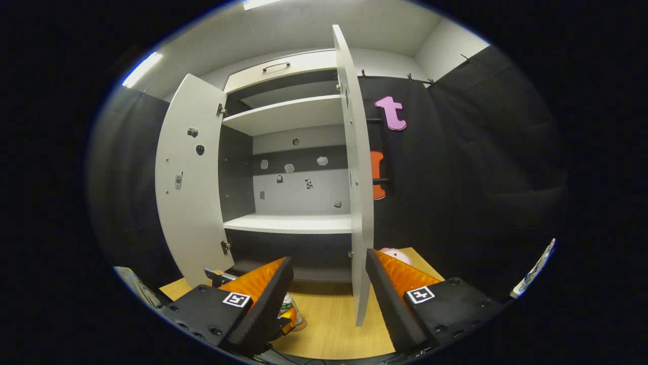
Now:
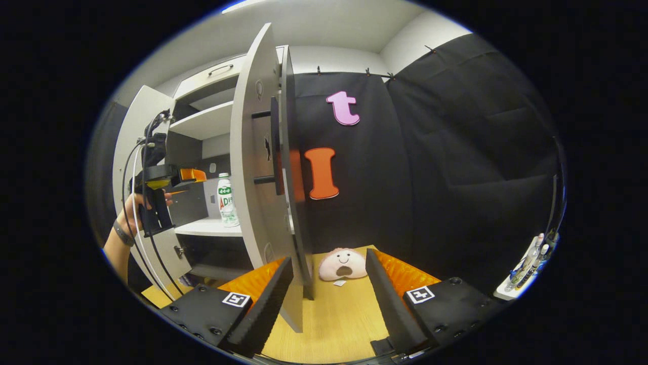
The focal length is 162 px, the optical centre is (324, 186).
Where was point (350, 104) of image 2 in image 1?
[397, 110]
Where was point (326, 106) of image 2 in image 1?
[375, 110]
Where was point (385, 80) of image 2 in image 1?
[426, 86]
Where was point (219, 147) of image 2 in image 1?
[270, 144]
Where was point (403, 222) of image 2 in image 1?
[441, 227]
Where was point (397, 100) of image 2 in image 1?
[440, 107]
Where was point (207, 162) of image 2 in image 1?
[258, 158]
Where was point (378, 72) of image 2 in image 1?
[419, 78]
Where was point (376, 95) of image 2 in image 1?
[420, 101]
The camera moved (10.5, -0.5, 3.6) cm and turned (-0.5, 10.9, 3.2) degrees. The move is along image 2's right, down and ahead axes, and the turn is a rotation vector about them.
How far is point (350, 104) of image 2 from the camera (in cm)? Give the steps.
Match in image 1: (397, 110)
Lens distortion: too large to triangulate
Depth by eye ≈ 88.3 cm
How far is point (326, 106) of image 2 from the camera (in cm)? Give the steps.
Match in image 1: (375, 110)
Lens distortion: too large to triangulate
Depth by eye ≈ 85.4 cm
